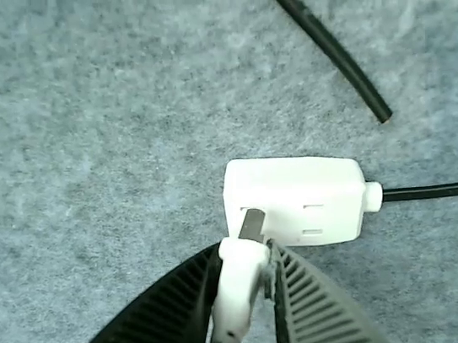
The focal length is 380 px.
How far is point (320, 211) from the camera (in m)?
0.134
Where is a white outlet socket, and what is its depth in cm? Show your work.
Pixel: (296, 201)
Edges: (223, 201), (381, 201)
Size in pixels = 381 − 223 = 158 px
True size ≈ 5.7 cm
Distance from the camera = focal length × true size / size in pixels = 380 × 5.7 / 158 = 13.7 cm
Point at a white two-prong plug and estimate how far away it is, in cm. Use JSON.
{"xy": [234, 291], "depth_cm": 11.5}
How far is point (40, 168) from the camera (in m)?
0.153
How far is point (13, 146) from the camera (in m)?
0.147
